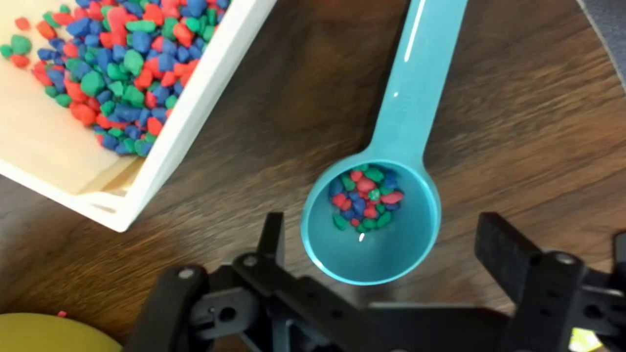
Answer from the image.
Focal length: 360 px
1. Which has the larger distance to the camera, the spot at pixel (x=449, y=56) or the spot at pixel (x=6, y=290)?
Farther: the spot at pixel (x=6, y=290)
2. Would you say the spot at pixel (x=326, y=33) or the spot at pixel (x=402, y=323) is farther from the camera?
the spot at pixel (x=326, y=33)
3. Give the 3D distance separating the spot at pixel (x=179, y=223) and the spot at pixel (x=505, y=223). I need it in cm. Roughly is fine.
I get 16 centimetres.
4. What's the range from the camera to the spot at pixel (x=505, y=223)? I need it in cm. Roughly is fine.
About 14 centimetres from the camera.
